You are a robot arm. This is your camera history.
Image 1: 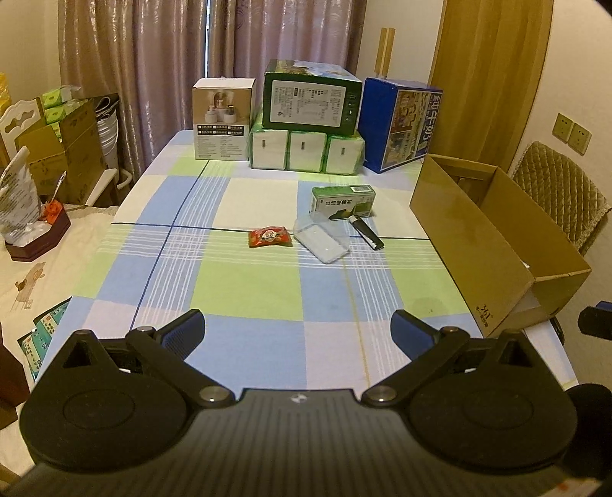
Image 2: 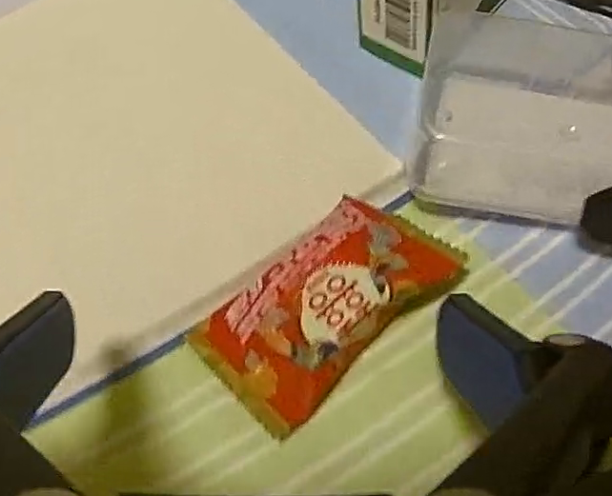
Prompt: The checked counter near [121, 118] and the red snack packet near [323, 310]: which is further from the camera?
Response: the checked counter

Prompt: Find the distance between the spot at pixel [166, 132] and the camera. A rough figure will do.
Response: about 0.23 meters

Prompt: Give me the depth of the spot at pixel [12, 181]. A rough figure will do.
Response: about 0.23 meters

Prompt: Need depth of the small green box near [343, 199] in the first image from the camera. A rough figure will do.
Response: about 0.50 meters

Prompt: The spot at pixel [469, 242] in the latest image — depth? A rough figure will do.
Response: about 0.20 meters

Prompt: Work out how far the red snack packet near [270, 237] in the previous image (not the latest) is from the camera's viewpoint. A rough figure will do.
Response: about 0.46 meters

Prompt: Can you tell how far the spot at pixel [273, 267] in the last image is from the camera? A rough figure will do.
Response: about 0.19 meters

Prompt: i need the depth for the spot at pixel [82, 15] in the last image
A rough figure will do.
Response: about 0.27 meters

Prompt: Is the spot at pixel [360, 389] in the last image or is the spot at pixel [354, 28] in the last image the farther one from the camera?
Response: the spot at pixel [354, 28] in the last image

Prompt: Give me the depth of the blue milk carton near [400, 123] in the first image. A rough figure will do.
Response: about 0.62 meters

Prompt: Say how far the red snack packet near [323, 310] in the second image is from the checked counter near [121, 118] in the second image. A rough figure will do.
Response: about 0.11 meters

